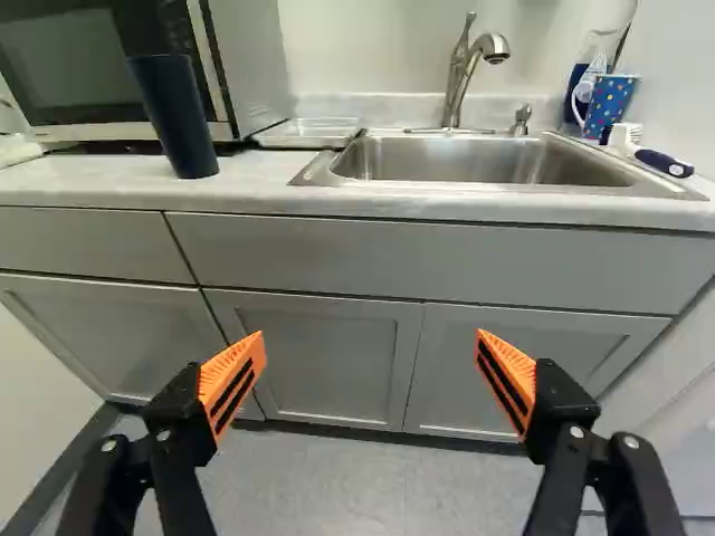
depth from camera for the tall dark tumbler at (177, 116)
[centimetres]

39.1 centimetres.

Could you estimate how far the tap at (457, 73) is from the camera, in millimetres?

680 millimetres.

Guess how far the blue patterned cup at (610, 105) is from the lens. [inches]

24.7 inches.

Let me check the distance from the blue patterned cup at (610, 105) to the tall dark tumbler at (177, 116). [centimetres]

91.9 centimetres.

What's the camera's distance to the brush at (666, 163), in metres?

0.460 metres.

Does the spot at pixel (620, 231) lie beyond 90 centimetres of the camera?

No.

